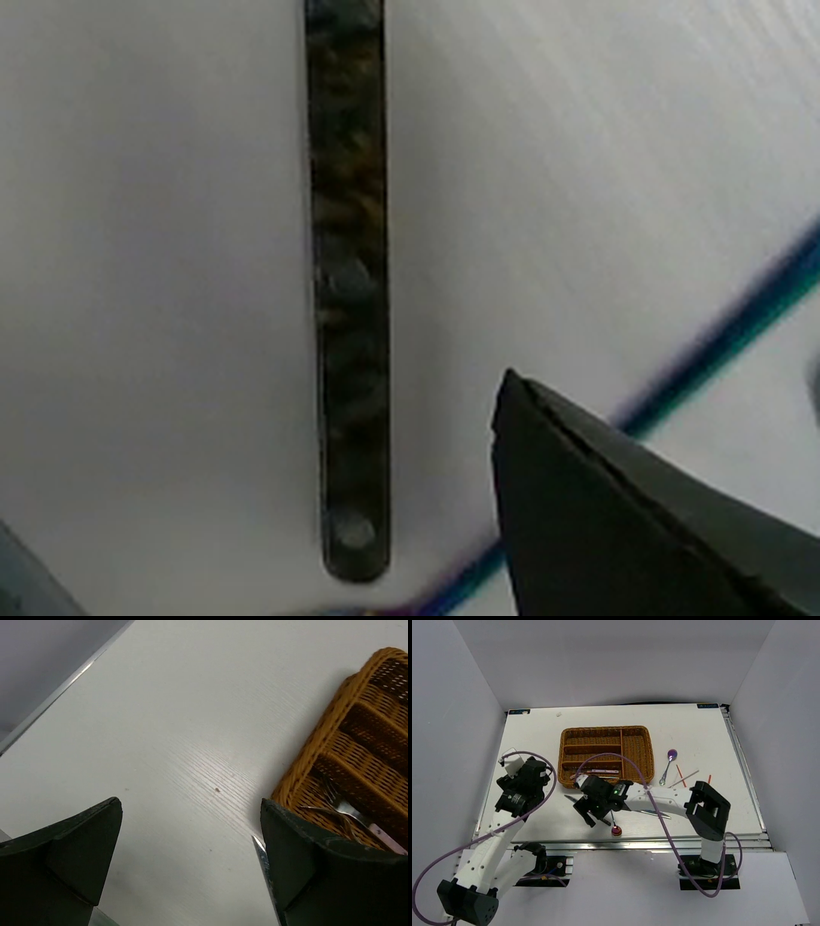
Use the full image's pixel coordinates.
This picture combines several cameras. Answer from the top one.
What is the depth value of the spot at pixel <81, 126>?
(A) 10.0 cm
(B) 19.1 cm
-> B
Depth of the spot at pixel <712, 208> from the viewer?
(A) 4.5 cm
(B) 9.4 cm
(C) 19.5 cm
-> C
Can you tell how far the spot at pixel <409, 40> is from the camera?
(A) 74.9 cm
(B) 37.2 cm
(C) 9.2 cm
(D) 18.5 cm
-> D
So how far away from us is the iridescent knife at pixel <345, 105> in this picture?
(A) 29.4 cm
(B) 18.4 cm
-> B
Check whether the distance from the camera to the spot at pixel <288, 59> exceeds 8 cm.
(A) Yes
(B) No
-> A
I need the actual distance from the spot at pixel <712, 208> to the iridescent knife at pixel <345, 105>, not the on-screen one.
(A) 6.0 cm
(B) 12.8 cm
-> A
